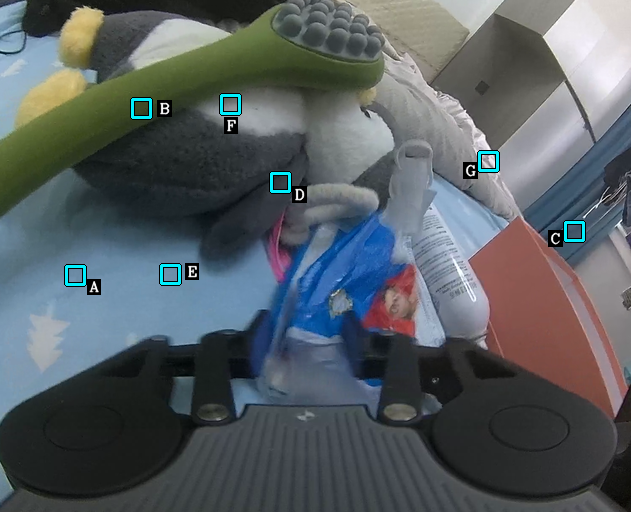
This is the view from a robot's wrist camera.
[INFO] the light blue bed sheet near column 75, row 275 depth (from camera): 13.1 cm
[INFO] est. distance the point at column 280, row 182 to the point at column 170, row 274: 9.1 cm
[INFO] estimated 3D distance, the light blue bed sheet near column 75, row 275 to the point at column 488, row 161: 114.9 cm
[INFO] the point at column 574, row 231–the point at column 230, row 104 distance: 243.8 cm
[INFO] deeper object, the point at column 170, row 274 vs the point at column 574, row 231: the point at column 574, row 231
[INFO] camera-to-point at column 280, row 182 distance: 20.2 cm
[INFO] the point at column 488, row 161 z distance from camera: 95.3 cm
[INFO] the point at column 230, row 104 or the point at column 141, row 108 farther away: the point at column 230, row 104
